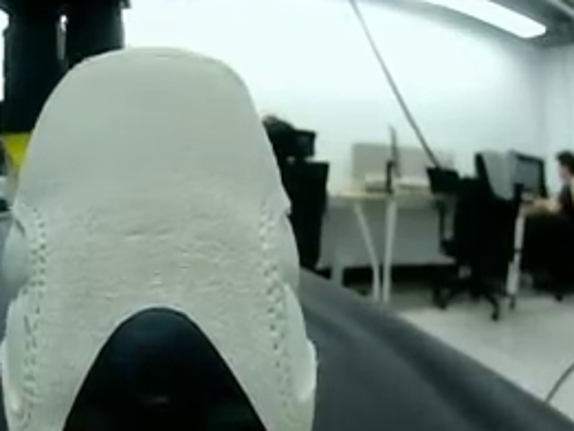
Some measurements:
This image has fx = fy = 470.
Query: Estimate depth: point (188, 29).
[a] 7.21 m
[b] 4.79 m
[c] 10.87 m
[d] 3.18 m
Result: [d] 3.18 m
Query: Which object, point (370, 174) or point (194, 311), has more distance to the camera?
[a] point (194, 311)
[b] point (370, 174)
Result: [b] point (370, 174)
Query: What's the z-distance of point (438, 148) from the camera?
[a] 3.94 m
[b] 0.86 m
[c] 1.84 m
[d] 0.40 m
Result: [a] 3.94 m
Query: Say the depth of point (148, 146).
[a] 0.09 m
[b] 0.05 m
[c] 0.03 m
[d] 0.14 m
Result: [a] 0.09 m
